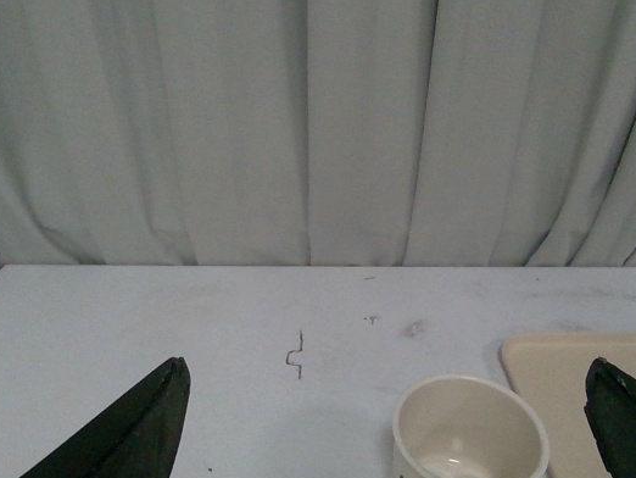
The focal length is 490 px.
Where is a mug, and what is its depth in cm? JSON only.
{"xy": [468, 454], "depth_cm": 38.1}
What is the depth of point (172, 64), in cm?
45.9
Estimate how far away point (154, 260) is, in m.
0.621
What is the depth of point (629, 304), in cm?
56.4
